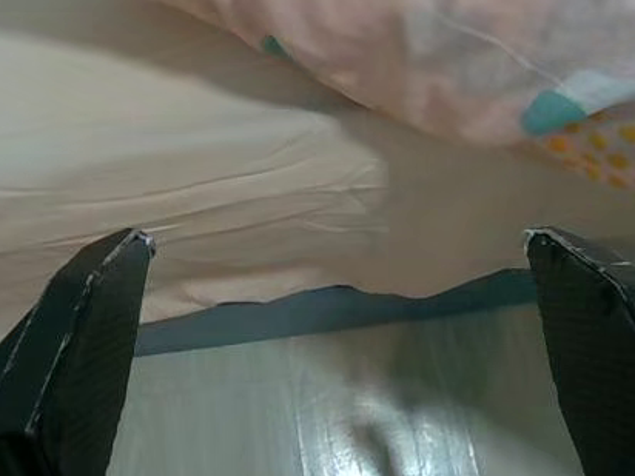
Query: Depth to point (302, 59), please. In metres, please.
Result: 0.280m
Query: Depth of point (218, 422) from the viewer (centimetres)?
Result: 69.3cm
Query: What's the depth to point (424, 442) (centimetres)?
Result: 69.9cm
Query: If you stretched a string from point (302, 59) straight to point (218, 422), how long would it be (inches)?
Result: 20.0in
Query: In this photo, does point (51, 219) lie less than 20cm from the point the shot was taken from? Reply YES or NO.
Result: NO
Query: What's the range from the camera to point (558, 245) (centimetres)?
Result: 10.3cm
